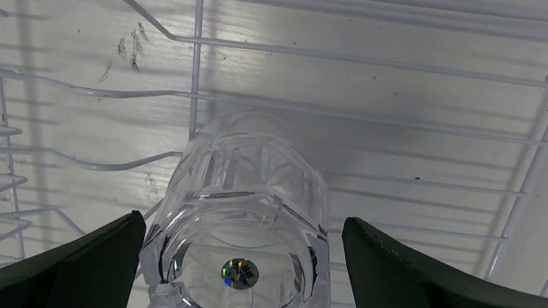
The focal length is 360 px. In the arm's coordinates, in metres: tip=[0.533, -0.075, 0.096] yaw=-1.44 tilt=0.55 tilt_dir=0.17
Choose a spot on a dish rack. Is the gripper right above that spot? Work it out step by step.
Dish rack: pixel (406, 65)
Where the gripper would land: (242, 222)
Gap right in the picture: about 0.085 m
Gap up in the picture: about 0.062 m
Picture right, in the arm's axes = (cos(yaw), sin(yaw)) = (cos(-1.44), sin(-1.44)) = (0.130, -0.991)
Picture up, in the arm's axes = (-sin(yaw), cos(yaw)) = (0.991, 0.130)
Move = gap right * picture right + gap up * picture up = 0.085 * (0.130, -0.991) + 0.062 * (0.991, 0.130) = (0.072, -0.076) m
Target = tip + move = (0.533, -0.075) + (0.072, -0.076) = (0.605, -0.151) m
Distance to move = sqrt(0.072^2 + (-0.076)^2) = 0.105 m
Lined up (within 0.02 m)? 0.105 >= 0.02, so no
